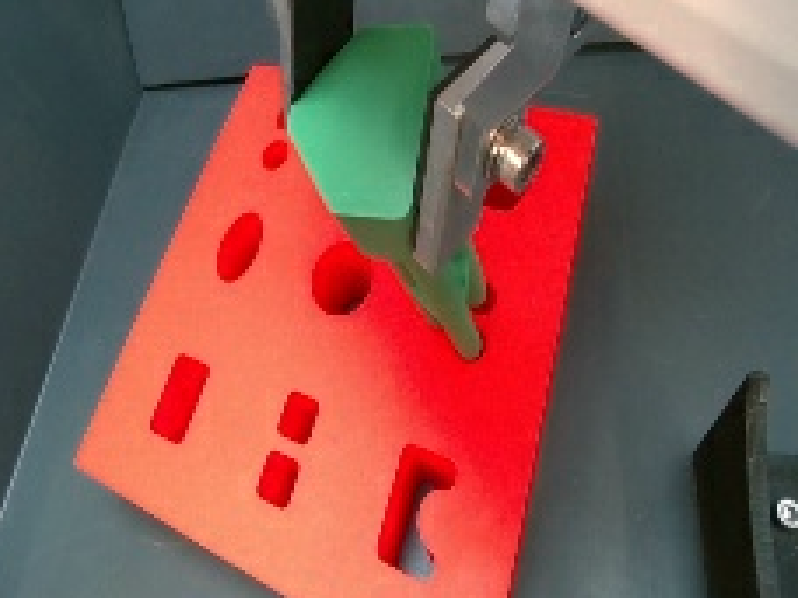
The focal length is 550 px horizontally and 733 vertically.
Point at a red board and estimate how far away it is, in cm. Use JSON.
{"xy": [278, 396], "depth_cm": 28.4}
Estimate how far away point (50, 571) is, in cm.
33.5
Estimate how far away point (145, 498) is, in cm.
28.2
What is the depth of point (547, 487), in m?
0.280
